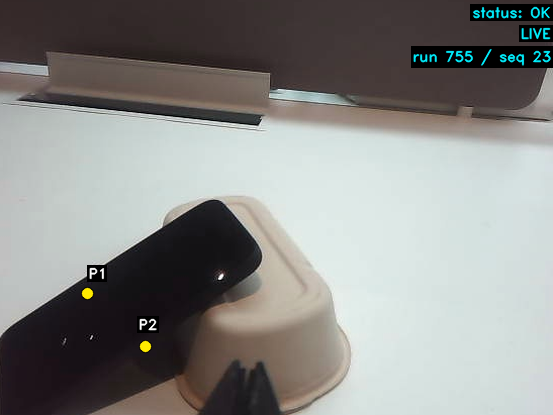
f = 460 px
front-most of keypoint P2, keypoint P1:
keypoint P2
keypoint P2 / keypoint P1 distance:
64 millimeters
